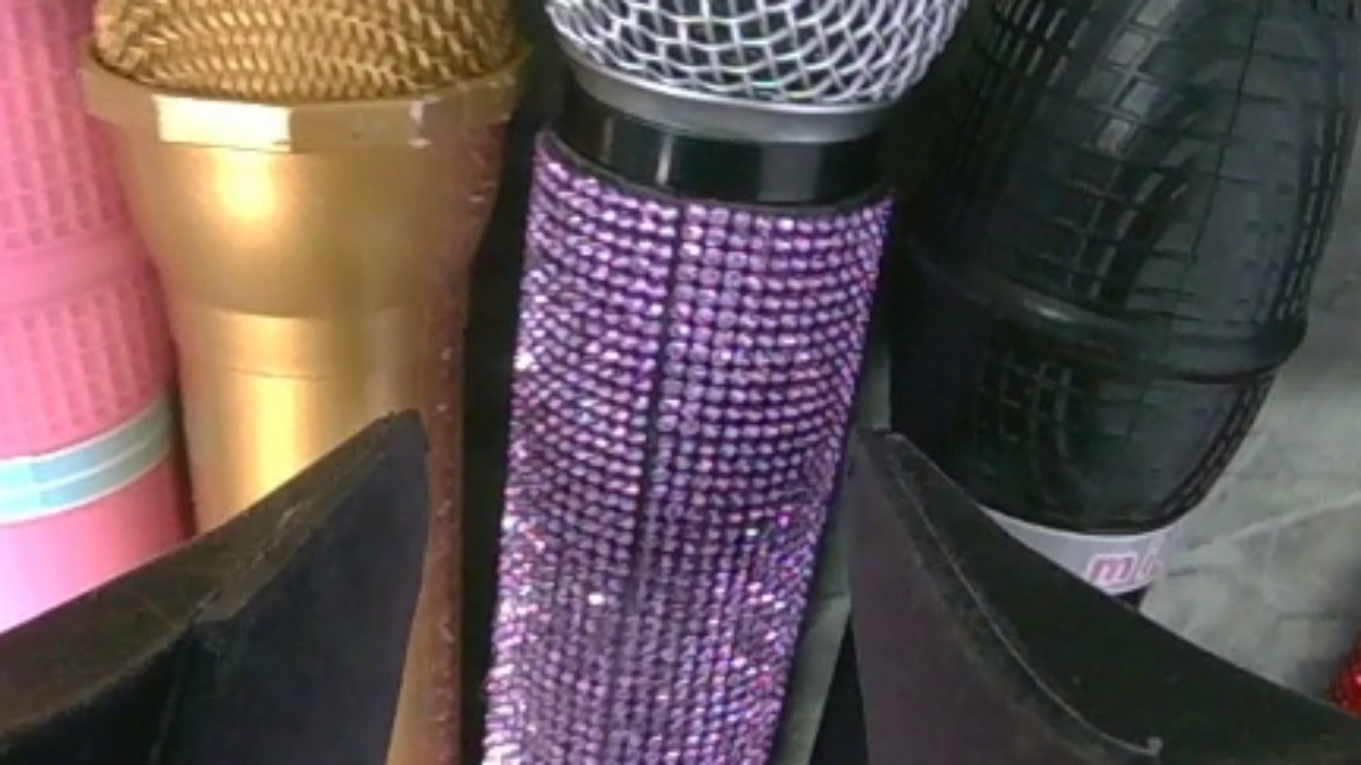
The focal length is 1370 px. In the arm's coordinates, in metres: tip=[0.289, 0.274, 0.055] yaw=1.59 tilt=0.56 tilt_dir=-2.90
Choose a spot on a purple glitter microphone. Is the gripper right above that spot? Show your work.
Purple glitter microphone: pixel (678, 476)
Where the gripper would land: (633, 443)
Error right in the picture ~ 0.005 m
Error up in the picture ~ -0.004 m
Picture right, in the arm's axes = (cos(yaw), sin(yaw)) = (cos(1.59), sin(1.59)) = (-0.019, 1.000)
Picture up, in the arm's axes = (-sin(yaw), cos(yaw)) = (-1.000, -0.019)
Move = error right * picture right + error up * picture up = 0.005 * (-0.019, 1.000) + (-0.004) * (-1.000, -0.019) = (0.004, 0.005) m
Goal = tip + move = (0.289, 0.274) + (0.004, 0.005) = (0.293, 0.279) m
Length of the move = sqrt(0.004**2 + 0.005**2) = 0.006 m
Lined up (within 0.02 m)? 0.006 < 0.02, so yes
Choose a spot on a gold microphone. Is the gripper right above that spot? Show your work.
Gold microphone: pixel (300, 130)
Where the gripper would land: (633, 443)
Error right in the picture ~ -0.033 m
Error up in the picture ~ 0.036 m
Picture right, in the arm's axes = (cos(yaw), sin(yaw)) = (cos(1.59), sin(1.59)) = (-0.019, 1.000)
Picture up, in the arm's axes = (-sin(yaw), cos(yaw)) = (-1.000, -0.019)
Move = error right * picture right + error up * picture up = -0.033 * (-0.019, 1.000) + 0.036 * (-1.000, -0.019) = (-0.035, -0.034) m
Goal = tip + move = (0.289, 0.274) + (-0.035, -0.034) = (0.254, 0.240) m
Length of the move = sqrt((-0.035)**2 + (-0.034)**2) = 0.049 m
Lined up (within 0.02 m)? 0.049 >= 0.02, so no
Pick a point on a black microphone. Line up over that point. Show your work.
Black microphone: pixel (1116, 225)
Where the gripper would land: (633, 443)
Error right in the picture ~ 0.049 m
Error up in the picture ~ 0.025 m
Picture right, in the arm's axes = (cos(yaw), sin(yaw)) = (cos(1.59), sin(1.59)) = (-0.019, 1.000)
Picture up, in the arm's axes = (-sin(yaw), cos(yaw)) = (-1.000, -0.019)
Move = error right * picture right + error up * picture up = 0.049 * (-0.019, 1.000) + 0.025 * (-1.000, -0.019) = (-0.026, 0.049) m
Goal = tip + move = (0.289, 0.274) + (-0.026, 0.049) = (0.263, 0.323) m
Length of the move = sqrt((-0.026)**2 + 0.049**2) = 0.055 m
Lined up to begin with (within 0.02 m)? 0.055 >= 0.02, so no
